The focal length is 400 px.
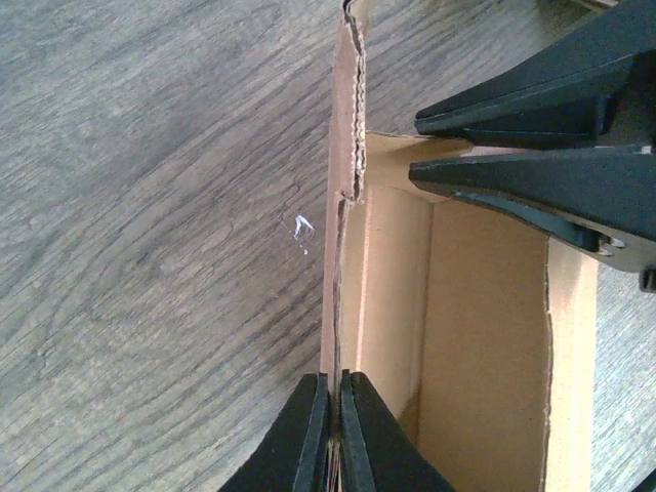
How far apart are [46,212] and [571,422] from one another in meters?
0.275

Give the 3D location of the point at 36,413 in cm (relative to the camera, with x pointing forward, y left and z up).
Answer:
(21.7, 16.1, -8.9)

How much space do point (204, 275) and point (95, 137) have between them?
100 mm

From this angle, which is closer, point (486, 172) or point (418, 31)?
point (486, 172)

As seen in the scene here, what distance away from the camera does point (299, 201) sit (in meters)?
0.238

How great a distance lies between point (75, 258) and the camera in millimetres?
222

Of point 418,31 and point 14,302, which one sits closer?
point 14,302

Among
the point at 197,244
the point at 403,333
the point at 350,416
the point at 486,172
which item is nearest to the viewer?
the point at 350,416

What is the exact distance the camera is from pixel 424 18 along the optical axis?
0.251m

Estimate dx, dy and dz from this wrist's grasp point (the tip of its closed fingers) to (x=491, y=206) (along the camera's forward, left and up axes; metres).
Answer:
(0.043, -0.055, 0.050)

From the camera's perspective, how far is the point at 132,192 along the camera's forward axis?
0.227 meters

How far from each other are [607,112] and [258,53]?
18.9 centimetres

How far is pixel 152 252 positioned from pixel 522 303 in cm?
19.1

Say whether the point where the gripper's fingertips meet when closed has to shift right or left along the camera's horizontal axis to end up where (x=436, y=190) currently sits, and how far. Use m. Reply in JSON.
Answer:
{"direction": "right", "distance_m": 0.035}

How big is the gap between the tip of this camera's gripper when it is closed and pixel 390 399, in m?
0.122

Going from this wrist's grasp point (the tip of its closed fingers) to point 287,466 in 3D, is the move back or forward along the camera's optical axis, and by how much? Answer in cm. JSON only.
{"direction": "back", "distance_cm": 4.0}

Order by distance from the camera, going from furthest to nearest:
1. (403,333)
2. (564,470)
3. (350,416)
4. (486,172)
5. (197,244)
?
(197,244)
(403,333)
(564,470)
(486,172)
(350,416)

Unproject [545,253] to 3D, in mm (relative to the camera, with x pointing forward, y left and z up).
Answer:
(146, -78, -2)

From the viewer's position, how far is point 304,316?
9.29 inches

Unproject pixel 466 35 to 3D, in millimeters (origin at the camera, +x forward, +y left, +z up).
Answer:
(254, -86, 137)

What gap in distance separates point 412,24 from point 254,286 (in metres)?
0.190

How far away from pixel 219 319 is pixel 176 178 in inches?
3.33

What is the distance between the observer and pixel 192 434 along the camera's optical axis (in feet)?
0.739

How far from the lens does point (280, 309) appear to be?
0.234 metres

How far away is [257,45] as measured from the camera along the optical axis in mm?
239

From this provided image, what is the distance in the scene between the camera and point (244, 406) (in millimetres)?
229

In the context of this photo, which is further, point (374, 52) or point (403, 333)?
point (374, 52)
